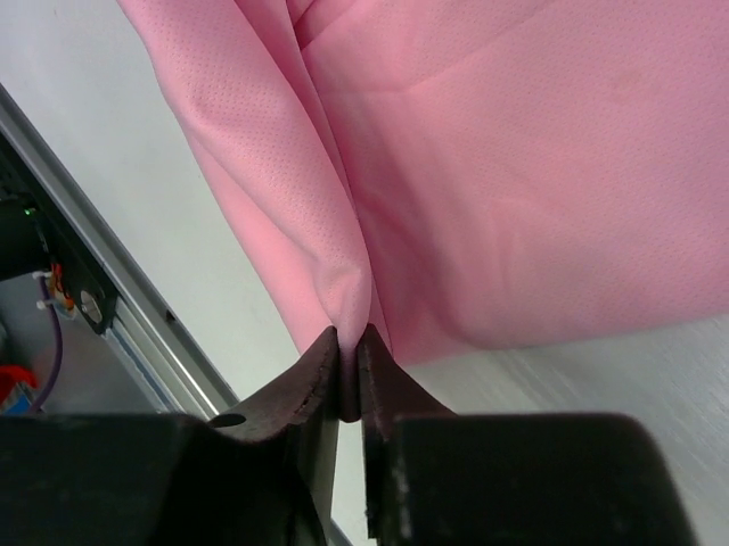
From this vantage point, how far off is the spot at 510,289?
It's 13.8 cm away.
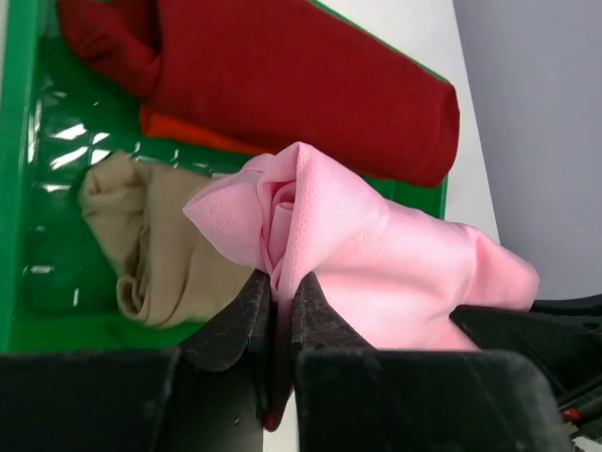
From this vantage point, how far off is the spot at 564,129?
It's 53.9 cm away.
